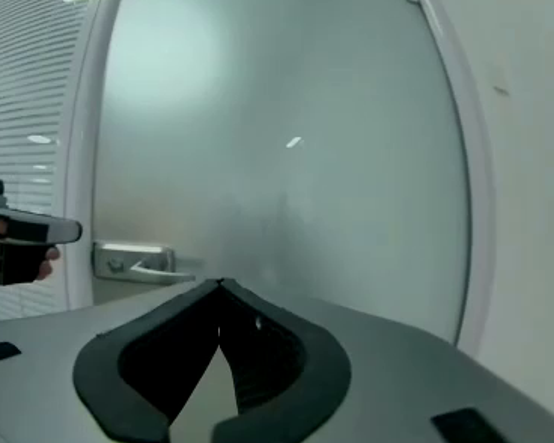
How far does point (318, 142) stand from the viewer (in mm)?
448

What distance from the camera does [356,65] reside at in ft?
1.492

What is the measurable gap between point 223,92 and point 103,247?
403mm

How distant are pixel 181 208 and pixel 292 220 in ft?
0.702

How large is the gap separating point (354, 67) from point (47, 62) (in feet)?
2.397

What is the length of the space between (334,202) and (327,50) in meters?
0.341

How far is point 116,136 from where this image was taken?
0.361m

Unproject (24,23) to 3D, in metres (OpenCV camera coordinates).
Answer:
(-0.656, -0.516, 0.212)

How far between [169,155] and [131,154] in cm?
8.1

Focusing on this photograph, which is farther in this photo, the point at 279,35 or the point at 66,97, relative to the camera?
the point at 279,35

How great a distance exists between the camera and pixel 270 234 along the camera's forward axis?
1.452ft

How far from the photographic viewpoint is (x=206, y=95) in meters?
0.394

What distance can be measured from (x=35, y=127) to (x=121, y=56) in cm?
25.9

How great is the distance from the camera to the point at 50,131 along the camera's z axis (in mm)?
289

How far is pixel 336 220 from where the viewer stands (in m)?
0.467

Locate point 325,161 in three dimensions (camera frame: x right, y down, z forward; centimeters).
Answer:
(10.0, -11.5, 45.4)

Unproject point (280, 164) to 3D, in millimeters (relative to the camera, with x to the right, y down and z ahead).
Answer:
(10, -107, 436)

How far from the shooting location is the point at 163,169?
0.391 m

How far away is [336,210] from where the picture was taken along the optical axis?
46.5 centimetres
